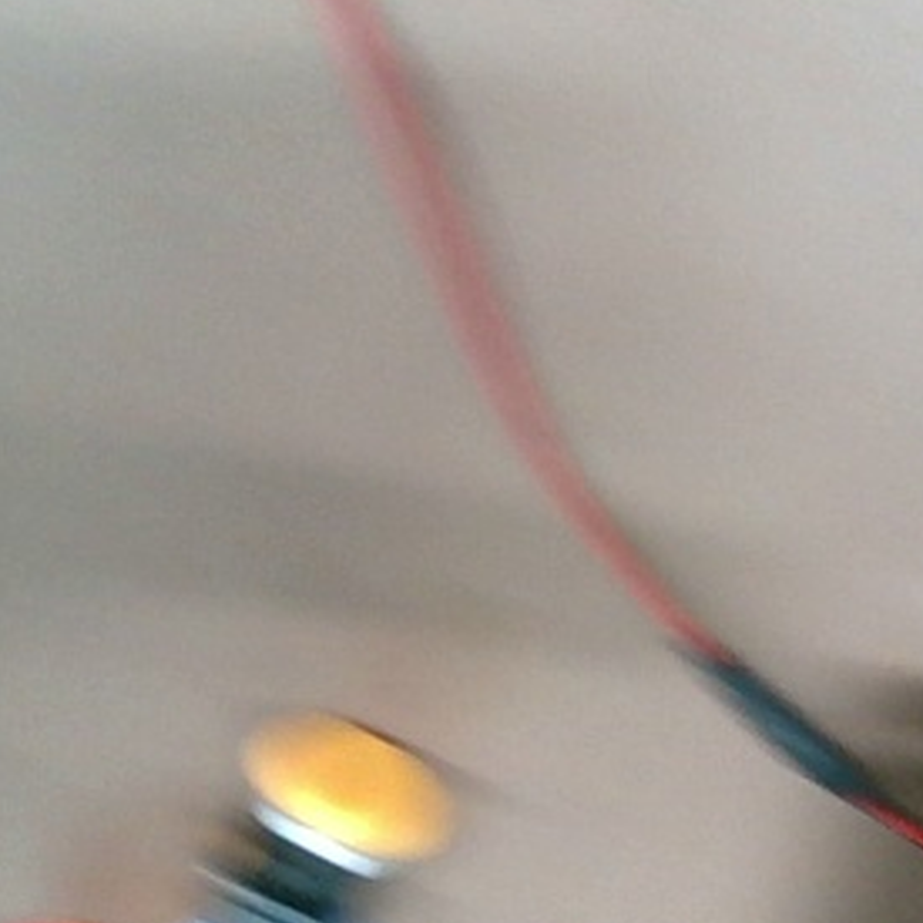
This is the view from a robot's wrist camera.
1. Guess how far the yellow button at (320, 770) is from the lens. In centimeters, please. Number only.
31.6
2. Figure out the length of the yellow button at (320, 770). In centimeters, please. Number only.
5.8
